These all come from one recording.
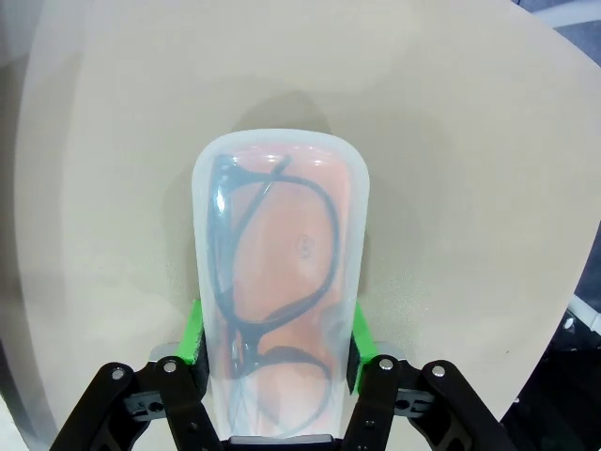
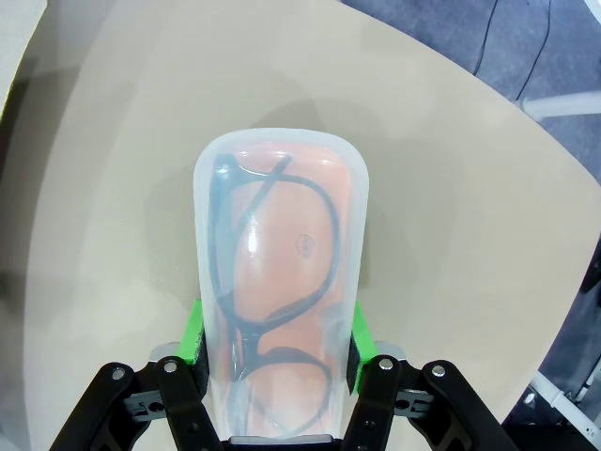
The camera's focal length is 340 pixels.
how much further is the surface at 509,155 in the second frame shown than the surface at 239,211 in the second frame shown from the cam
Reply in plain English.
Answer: Looks like 4.9 cm.
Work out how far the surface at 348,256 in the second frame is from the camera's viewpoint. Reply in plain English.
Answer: Around 11.3 cm.
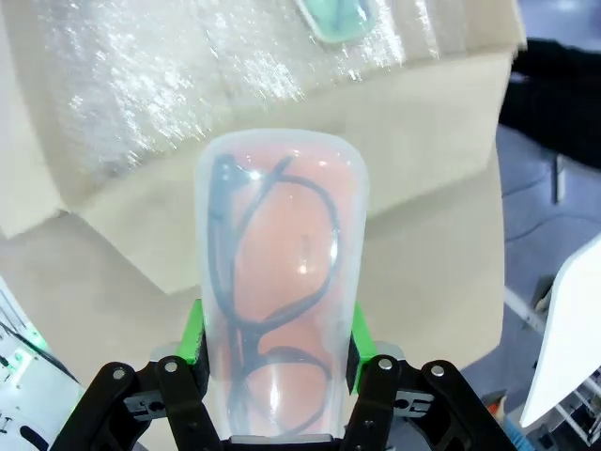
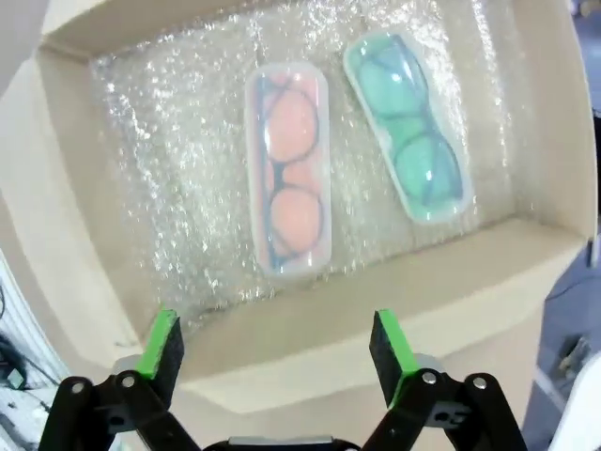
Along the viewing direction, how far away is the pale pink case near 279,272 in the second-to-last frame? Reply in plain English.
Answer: It's roughly 11.1 cm from the lens.
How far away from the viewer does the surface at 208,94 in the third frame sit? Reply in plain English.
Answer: Its depth is about 26.6 cm.
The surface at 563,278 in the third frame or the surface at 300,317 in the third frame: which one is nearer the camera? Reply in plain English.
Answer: Going with the surface at 300,317 in the third frame.
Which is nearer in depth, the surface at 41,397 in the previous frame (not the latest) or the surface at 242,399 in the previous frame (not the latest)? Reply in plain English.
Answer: The surface at 242,399 in the previous frame (not the latest), by the look of it.
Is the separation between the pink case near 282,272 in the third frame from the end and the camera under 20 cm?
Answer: yes
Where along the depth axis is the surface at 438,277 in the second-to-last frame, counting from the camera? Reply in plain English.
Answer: Roughly 39.6 cm.
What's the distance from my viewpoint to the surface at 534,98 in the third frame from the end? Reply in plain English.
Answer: It's 102.7 cm away.
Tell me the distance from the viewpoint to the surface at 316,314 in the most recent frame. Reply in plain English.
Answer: 25.9 cm or so.
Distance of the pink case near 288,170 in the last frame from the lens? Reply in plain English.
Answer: Looks like 27.0 cm.
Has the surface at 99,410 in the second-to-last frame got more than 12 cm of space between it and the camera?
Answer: no
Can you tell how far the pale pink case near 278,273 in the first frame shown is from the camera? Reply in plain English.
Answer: It's roughly 11.2 cm from the lens.
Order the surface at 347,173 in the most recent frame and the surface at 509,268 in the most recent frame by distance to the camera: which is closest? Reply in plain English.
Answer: The surface at 509,268 in the most recent frame is nearer.
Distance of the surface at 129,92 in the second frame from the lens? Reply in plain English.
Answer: 13.4 cm.
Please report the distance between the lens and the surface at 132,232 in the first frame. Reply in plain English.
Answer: It's 13.9 cm away.
